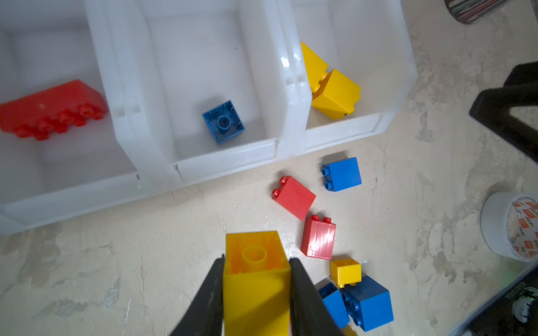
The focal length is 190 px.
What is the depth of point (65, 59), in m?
0.182
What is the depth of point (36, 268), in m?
0.176
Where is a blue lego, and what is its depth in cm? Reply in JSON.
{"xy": [221, 118], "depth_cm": 18.8}
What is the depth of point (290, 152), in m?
0.188
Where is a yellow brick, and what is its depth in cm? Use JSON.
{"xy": [256, 277], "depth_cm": 7.5}
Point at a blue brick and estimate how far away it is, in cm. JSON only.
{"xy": [367, 298], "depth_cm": 20.6}
